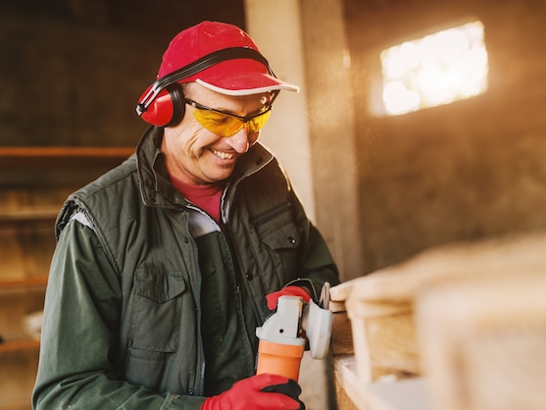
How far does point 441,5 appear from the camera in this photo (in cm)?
691

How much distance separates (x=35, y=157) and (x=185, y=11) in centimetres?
329

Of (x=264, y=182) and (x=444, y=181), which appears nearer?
(x=264, y=182)

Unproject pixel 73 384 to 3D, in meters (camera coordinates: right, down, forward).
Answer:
(-0.53, 0.47, 1.35)

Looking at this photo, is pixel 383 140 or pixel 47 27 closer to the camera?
pixel 47 27

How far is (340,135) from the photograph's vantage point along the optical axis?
10.1 ft

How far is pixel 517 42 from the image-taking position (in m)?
6.54

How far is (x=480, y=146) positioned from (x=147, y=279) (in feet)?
20.2

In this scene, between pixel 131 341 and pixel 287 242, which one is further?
pixel 287 242

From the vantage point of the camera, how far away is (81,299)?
1395 millimetres

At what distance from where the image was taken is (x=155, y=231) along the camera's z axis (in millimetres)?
1614

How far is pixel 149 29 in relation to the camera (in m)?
6.34

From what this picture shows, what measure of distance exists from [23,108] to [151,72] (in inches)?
61.0

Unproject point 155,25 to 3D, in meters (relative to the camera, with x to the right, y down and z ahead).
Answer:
(-1.46, -2.23, 6.37)

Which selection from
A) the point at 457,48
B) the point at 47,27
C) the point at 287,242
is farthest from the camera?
the point at 457,48

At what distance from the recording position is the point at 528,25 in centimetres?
650

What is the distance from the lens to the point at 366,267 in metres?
7.31

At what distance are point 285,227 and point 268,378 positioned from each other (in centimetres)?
77

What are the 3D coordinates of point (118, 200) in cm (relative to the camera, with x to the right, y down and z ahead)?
(-48, -1, 158)

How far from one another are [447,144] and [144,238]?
6.16 metres

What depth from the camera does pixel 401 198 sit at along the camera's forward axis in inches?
287

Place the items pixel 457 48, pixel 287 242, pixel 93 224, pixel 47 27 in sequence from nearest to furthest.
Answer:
pixel 93 224 < pixel 287 242 < pixel 47 27 < pixel 457 48

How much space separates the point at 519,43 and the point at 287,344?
6.56m
